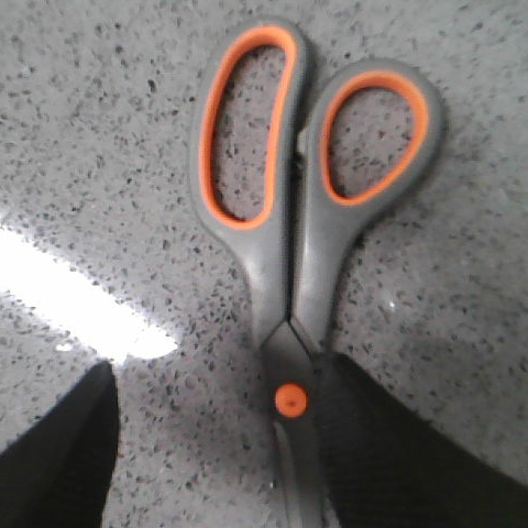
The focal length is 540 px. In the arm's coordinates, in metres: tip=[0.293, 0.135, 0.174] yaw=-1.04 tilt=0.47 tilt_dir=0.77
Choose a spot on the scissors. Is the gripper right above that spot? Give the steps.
Scissors: pixel (290, 301)
Spot straight below the gripper: (244, 366)
Error right in the image ≈ 0.016 m
Error up in the image ≈ 0.021 m
Image right, in the arm's axes = (cos(yaw), sin(yaw)) = (cos(-1.04), sin(-1.04)) = (0.506, -0.862)
Image up, in the arm's axes = (-sin(yaw), cos(yaw)) = (0.862, 0.506)
Move = error right · image right + error up · image up = 0.016 · (0.506, -0.862) + 0.021 · (0.862, 0.506) = (0.026, -0.003) m
New position = tip + move = (0.293, 0.135) + (0.026, -0.003) = (0.319, 0.132) m
Distance to move = √(0.026² + (-0.003)²) = 0.026 m
Lined up (within 0.02 m)? 0.026 ≥ 0.02, so no
